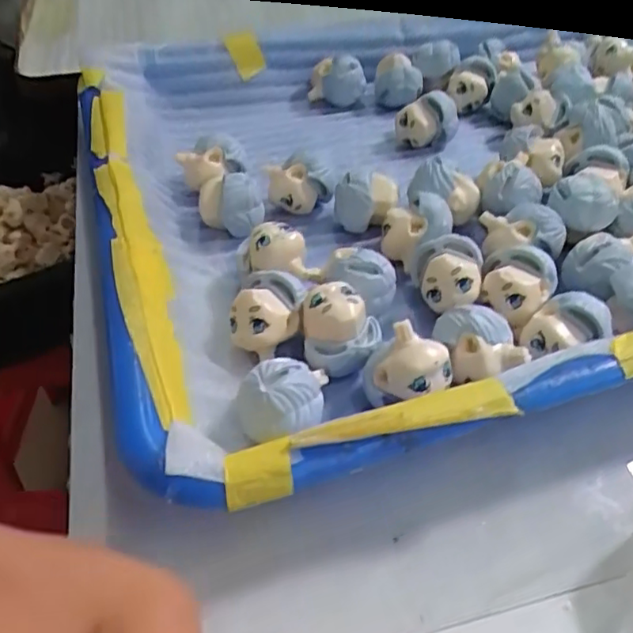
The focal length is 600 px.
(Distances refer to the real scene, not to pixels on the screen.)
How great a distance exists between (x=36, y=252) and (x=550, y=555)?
451 mm

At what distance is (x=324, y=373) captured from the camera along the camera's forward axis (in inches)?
7.10

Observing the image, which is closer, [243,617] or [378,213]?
[243,617]

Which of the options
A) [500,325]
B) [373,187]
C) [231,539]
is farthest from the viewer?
[373,187]

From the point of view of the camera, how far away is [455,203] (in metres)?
0.225

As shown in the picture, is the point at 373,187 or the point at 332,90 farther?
the point at 332,90

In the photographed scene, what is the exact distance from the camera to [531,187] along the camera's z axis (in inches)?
8.98

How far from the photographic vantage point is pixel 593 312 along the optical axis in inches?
7.09

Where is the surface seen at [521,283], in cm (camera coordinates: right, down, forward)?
(6.6, -1.1, 19.3)

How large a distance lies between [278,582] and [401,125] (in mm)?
204

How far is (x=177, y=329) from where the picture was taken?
0.187m

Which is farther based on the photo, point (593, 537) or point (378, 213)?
point (378, 213)

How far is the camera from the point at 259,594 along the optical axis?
0.484 ft

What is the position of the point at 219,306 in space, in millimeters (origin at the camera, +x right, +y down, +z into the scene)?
(-34, -3, 212)

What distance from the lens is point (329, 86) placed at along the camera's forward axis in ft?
0.986

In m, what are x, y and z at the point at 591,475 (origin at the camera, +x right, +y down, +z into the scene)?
(0.079, 0.045, 0.172)

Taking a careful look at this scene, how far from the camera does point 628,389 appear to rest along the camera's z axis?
187 millimetres

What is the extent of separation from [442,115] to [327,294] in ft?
0.425

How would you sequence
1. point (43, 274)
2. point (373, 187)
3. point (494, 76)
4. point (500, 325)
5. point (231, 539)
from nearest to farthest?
point (231, 539)
point (500, 325)
point (373, 187)
point (494, 76)
point (43, 274)

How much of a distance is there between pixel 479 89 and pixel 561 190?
10.1 cm

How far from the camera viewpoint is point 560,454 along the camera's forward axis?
17.3 centimetres

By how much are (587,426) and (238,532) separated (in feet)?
0.353

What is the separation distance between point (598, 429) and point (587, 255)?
60mm
